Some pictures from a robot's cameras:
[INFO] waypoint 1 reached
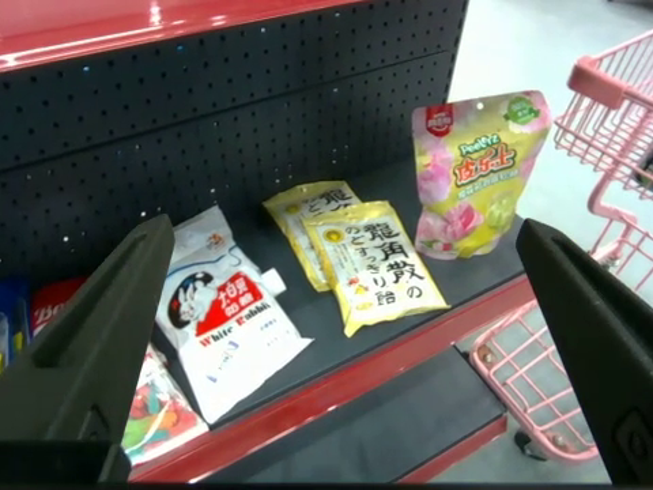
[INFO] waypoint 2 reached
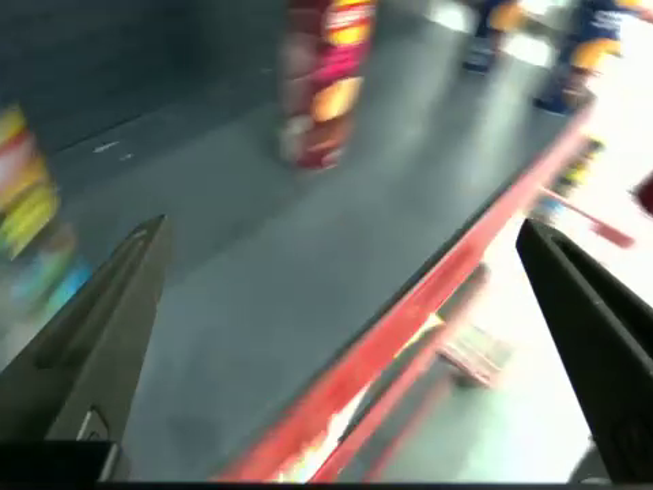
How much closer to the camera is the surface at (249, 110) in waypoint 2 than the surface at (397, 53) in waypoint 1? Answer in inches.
3.6 in.
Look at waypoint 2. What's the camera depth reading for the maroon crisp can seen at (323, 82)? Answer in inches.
15.2 in.
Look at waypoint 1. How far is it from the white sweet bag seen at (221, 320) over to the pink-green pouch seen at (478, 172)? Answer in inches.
13.4 in.
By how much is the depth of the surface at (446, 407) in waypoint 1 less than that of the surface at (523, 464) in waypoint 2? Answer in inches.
14.6 in.
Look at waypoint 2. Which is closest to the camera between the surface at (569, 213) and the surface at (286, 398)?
The surface at (286, 398).
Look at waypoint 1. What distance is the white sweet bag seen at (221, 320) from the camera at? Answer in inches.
18.7 in.
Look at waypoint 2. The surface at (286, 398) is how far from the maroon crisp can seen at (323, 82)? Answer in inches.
10.2 in.
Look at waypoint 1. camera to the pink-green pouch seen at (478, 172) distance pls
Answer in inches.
20.9 in.
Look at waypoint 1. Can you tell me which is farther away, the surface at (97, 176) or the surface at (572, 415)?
The surface at (572, 415).
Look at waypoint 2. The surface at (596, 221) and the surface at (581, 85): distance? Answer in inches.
13.3 in.
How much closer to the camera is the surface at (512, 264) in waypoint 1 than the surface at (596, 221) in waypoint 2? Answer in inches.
8.6 in.
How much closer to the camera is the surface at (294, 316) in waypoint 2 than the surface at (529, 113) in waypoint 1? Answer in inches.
6.7 in.
